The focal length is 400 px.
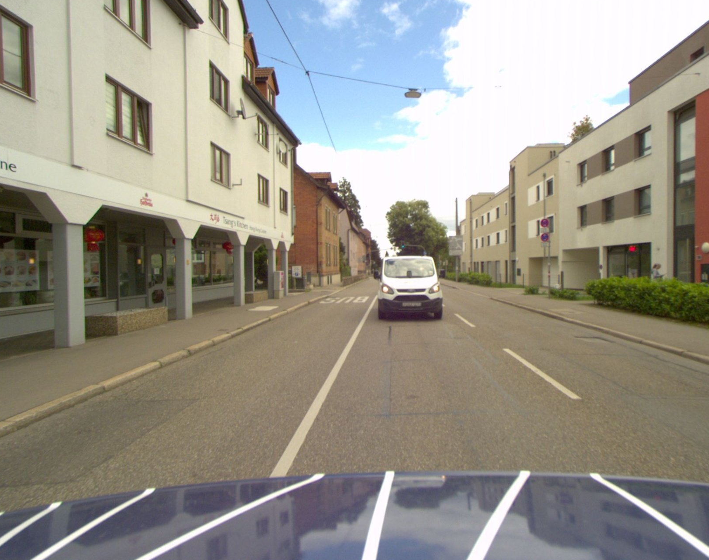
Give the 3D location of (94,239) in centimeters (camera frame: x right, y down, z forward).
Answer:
(-648, -103, 1070)

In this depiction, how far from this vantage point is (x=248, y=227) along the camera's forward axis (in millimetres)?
17458

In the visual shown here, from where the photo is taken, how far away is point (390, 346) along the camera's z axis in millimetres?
8807

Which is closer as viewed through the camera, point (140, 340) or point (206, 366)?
point (206, 366)

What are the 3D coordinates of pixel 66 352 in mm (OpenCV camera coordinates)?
(-5553, 1408, 8400)

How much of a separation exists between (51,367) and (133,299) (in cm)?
700

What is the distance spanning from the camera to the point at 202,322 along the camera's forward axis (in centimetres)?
1272

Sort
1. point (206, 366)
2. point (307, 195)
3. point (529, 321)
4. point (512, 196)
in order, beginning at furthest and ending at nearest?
point (512, 196) > point (307, 195) > point (529, 321) > point (206, 366)

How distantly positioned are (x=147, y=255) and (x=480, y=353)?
14089 millimetres

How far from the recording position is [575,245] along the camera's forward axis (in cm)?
2500

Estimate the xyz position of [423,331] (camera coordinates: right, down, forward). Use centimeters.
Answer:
(190, 138, 1062)

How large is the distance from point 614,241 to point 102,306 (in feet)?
75.6

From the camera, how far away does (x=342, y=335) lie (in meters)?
10.3

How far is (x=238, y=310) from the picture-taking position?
16467 millimetres

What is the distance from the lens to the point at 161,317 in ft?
37.7

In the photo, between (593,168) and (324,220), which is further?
(324,220)

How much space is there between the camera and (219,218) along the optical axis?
1479 centimetres

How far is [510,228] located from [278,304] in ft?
94.7

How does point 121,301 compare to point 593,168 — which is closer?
point 121,301

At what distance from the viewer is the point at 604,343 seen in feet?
28.9

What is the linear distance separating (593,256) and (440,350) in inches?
939

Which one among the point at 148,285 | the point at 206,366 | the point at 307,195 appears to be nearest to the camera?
the point at 206,366

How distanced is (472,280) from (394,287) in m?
25.1
